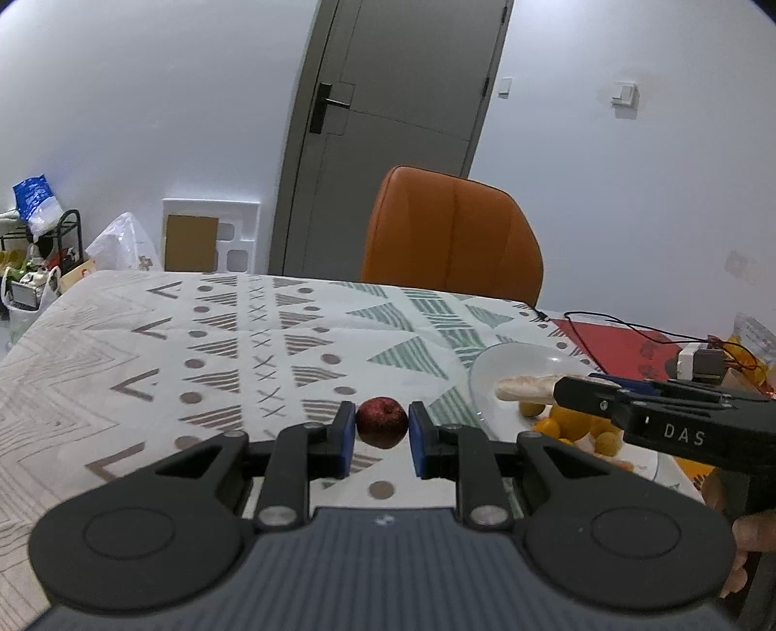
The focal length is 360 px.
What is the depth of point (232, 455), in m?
0.081
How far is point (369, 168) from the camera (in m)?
1.544
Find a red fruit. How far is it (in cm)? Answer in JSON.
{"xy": [381, 417], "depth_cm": 13.3}
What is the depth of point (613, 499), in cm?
5.6
